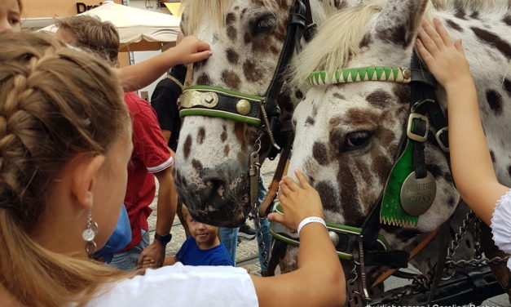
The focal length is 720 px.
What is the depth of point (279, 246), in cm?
110.1
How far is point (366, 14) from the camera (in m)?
1.081
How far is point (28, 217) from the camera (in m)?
0.801
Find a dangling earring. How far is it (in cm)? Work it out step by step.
Location: (90, 234)
Edge pixels: (90, 211), (90, 255)
Size in pixels = 255 - 211 = 44 px
Real size ≈ 5.0 cm
Distance = focal length · real size / size in pixels = 720 · 5.0 / 44 = 81.8 cm
